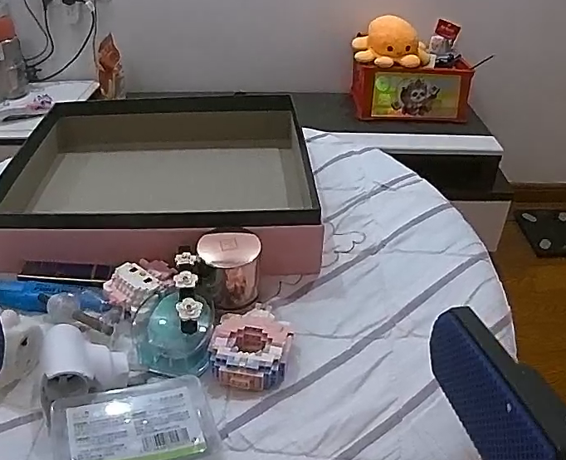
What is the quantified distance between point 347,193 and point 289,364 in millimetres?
220

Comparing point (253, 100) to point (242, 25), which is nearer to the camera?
point (253, 100)

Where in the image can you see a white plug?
[70,356]

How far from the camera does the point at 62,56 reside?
1462mm

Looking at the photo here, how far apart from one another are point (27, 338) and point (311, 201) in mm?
242

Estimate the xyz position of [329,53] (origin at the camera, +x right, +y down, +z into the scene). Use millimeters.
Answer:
(152, -531, 1495)

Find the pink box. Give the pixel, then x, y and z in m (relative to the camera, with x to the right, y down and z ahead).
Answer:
[156,171], at (-0.134, -0.061, 0.529)

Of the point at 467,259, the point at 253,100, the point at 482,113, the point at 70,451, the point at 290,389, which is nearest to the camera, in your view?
the point at 70,451

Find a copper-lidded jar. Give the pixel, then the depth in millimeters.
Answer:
(231, 265), 348 millimeters

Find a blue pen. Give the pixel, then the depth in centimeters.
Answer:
[25, 293], 35.5 centimeters

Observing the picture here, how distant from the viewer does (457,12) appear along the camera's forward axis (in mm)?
1423

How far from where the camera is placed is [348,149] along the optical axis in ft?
1.903

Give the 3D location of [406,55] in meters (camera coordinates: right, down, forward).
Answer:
(0.342, -0.459, 1.298)

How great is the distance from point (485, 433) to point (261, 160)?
48.3cm

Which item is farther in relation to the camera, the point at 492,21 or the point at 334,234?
the point at 492,21

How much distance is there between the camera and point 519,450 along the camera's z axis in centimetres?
7.7

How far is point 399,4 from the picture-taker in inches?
55.55

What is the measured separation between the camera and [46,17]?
1384mm

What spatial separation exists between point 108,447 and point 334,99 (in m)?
1.395

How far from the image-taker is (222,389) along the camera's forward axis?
12.43 inches

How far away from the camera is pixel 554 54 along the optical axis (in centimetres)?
149.4

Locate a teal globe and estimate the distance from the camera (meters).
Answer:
(176,333), 0.331 meters

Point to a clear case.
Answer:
(139,433)
